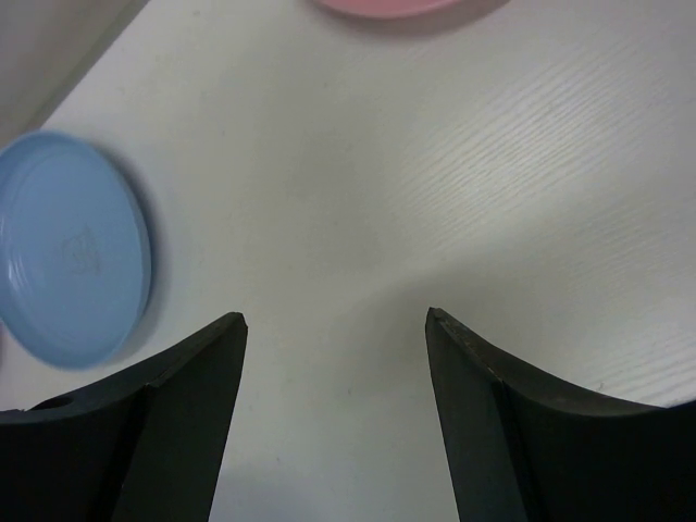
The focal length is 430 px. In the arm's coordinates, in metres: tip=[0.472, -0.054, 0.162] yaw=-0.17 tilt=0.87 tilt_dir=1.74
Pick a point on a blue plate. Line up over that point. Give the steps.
Blue plate: at (76, 266)
Spot straight below the gripper: (418, 280)
Offset right in the picture ≈ -0.299 m
Offset up in the picture ≈ 0.004 m
Picture right, in the arm's axes = (cos(yaw), sin(yaw)) = (cos(-0.17), sin(-0.17)) = (0.986, -0.169)
Picture up, in the arm's axes = (-sin(yaw), cos(yaw)) = (0.169, 0.986)
Move = offset right × picture right + offset up × picture up = -0.299 × (0.986, -0.169) + 0.004 × (0.169, 0.986) = (-0.294, 0.054) m
New position = tip + move = (0.472, -0.054) + (-0.294, 0.054) = (0.178, 0.000) m
Length of the move = √((-0.294)² + 0.054²) = 0.299 m
Lined up before the move (within 0.02 m)? 0.299 ≥ 0.02, so no
